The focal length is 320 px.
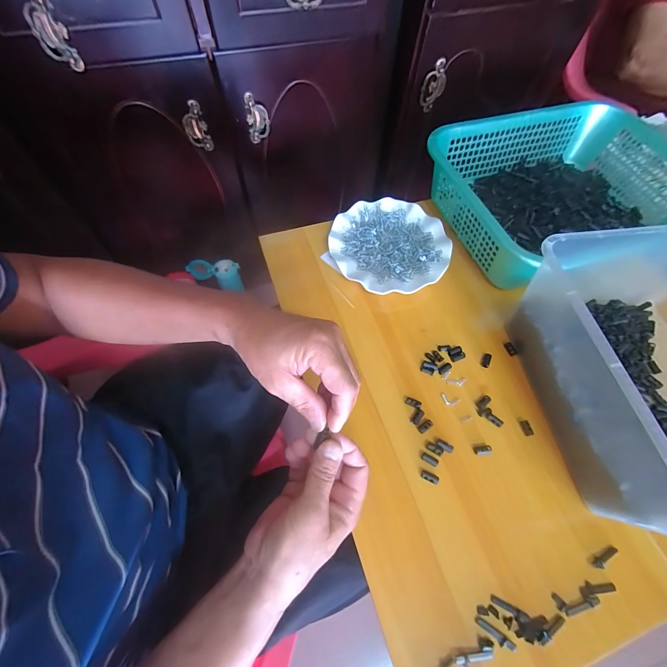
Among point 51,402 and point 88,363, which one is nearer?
point 51,402

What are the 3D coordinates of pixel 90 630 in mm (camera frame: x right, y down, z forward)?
(-170, 208, 223)

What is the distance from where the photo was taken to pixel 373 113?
66.8 cm

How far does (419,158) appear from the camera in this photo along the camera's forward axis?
0.74 m

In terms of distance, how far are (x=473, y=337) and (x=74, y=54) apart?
685 millimetres

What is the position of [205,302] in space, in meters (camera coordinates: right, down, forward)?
(-0.115, -0.028, 0.288)

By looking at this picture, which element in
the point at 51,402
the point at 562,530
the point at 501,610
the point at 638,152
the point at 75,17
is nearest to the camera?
the point at 51,402

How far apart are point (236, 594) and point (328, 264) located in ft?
1.33

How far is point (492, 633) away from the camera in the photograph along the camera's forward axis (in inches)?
11.59

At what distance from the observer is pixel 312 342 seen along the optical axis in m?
0.25

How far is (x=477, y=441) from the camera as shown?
1.228ft

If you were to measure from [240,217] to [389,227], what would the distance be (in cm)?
44.7

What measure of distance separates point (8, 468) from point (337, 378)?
243 mm

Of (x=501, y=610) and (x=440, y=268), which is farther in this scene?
(x=440, y=268)

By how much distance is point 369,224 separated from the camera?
1.707 feet

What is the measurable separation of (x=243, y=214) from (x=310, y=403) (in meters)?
0.67

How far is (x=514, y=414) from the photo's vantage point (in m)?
0.39

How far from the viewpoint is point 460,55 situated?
60.3cm

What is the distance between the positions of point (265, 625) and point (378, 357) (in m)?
0.29

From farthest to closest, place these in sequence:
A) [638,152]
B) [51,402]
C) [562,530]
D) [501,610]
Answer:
1. [638,152]
2. [562,530]
3. [501,610]
4. [51,402]

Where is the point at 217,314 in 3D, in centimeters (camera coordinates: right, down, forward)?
(-10.1, -1.6, 27.8)

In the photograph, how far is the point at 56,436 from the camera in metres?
0.27

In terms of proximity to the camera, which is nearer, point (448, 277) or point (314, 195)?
point (448, 277)
